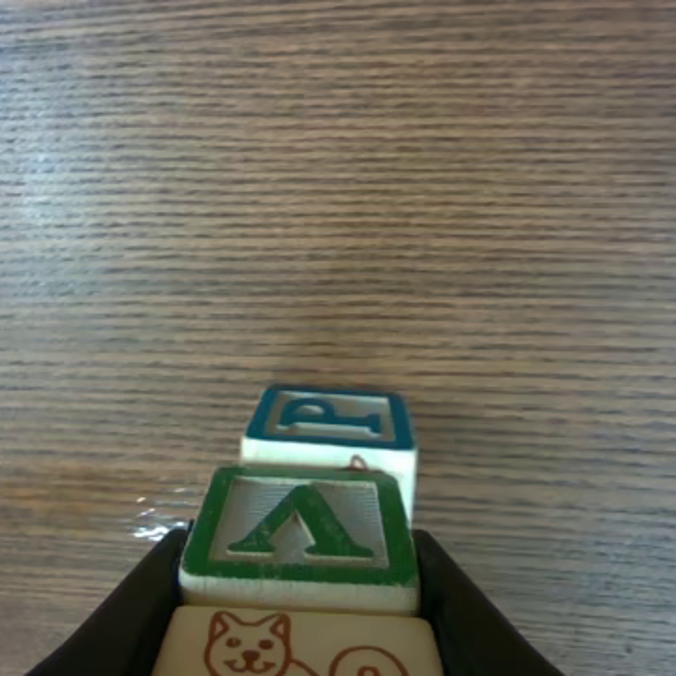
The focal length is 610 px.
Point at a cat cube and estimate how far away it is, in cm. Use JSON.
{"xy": [301, 537], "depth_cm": 8.4}
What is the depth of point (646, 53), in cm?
11.0
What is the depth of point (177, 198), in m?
0.12
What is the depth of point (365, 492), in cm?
9.3
